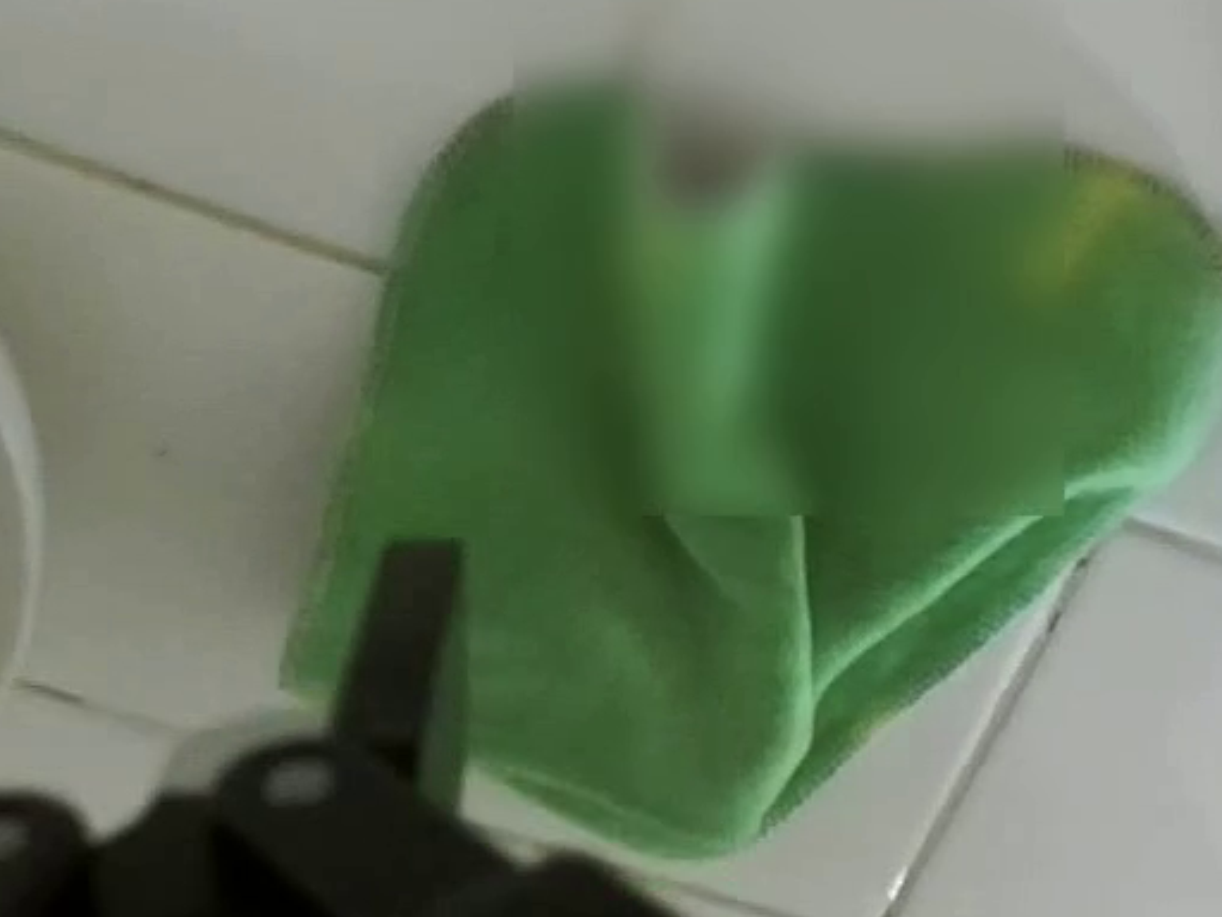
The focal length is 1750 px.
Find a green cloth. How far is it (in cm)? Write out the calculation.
Pixel: (779, 407)
Edge pixels: (370, 369), (1073, 562)
Span in the image = √((1073 − 370)² + (562 − 369)²) = 729 px
Real span ≈ 13.0 cm
Depth = focal length × real span / span in the image = 1750 × 13.0 / 729 = 31.2 cm
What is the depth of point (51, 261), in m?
0.312
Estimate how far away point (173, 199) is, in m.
0.307
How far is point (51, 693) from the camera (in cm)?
35.2
